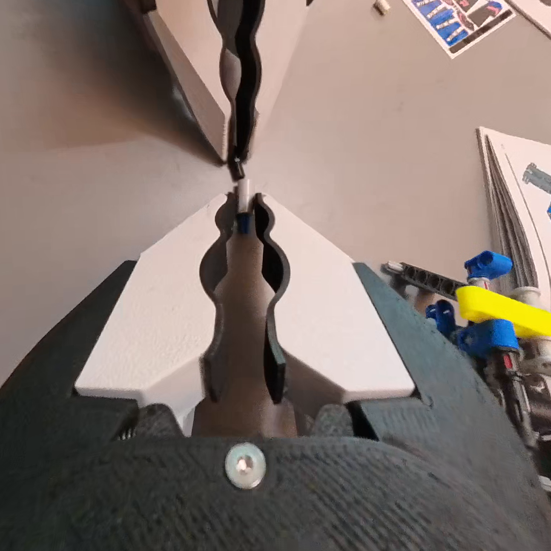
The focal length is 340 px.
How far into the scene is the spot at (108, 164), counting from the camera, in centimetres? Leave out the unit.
13.6

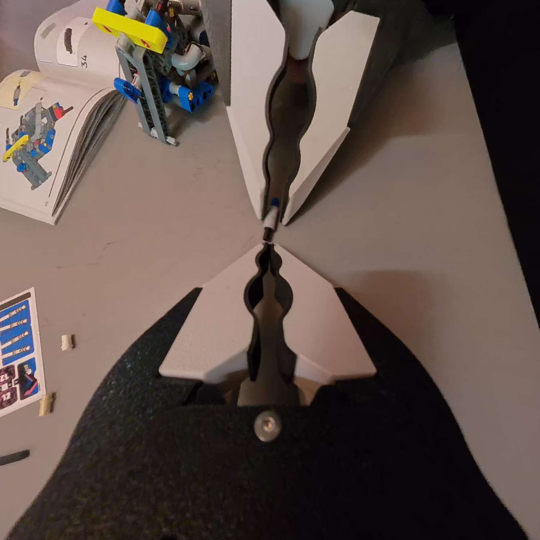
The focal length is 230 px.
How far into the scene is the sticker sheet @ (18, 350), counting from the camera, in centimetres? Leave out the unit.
15.9

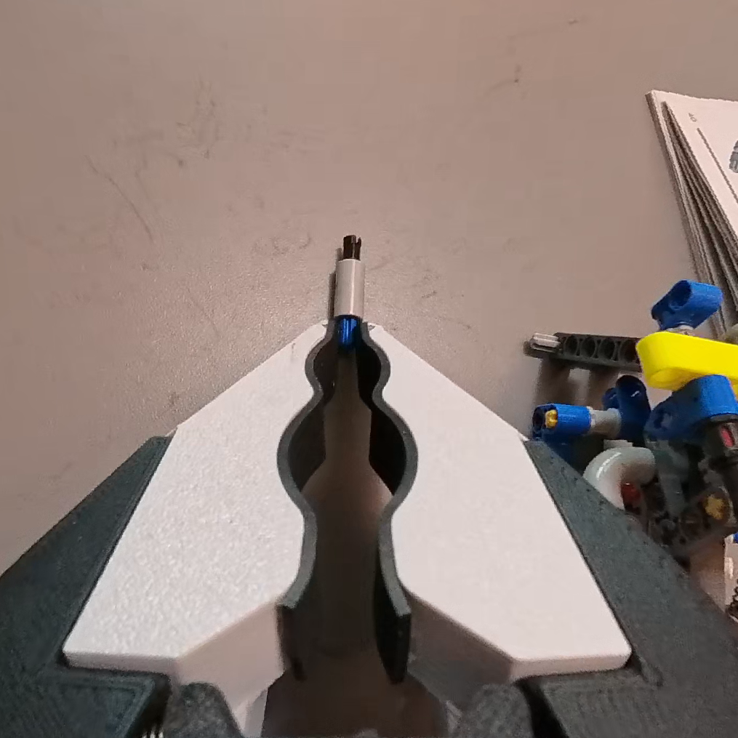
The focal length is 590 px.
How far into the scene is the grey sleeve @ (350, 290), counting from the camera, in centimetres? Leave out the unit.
15.3

